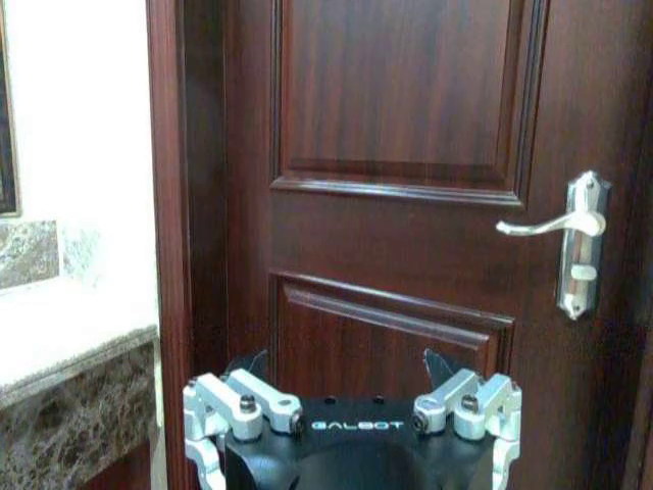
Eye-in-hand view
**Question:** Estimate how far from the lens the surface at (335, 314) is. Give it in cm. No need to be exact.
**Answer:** 62 cm

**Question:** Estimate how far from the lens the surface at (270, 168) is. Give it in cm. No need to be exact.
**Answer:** 66 cm

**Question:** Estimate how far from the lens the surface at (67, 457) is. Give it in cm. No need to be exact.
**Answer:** 58 cm

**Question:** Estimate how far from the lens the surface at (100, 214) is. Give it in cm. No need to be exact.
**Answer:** 75 cm

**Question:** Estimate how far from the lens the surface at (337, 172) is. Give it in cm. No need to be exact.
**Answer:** 59 cm

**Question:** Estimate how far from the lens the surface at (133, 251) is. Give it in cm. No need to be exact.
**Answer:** 70 cm

